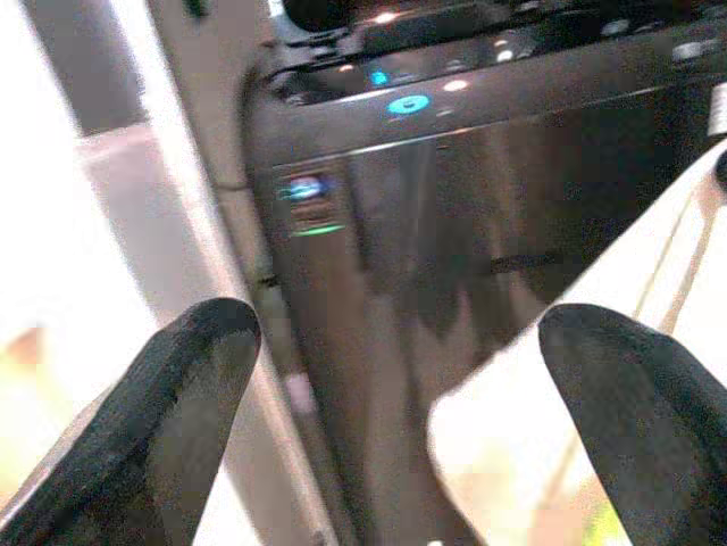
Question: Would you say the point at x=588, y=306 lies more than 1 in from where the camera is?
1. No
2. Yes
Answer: 2.

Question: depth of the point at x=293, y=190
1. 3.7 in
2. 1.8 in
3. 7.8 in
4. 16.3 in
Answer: 4.

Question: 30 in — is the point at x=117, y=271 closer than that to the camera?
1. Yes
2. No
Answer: 1.

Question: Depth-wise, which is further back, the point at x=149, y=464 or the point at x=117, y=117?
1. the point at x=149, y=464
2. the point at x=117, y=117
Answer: 2.

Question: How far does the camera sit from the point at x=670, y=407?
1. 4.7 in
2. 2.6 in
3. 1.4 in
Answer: 2.

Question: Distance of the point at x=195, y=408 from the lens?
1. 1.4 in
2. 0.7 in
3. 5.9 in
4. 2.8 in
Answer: 4.

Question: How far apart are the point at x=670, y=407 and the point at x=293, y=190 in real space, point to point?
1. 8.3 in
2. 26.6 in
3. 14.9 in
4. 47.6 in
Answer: 3.

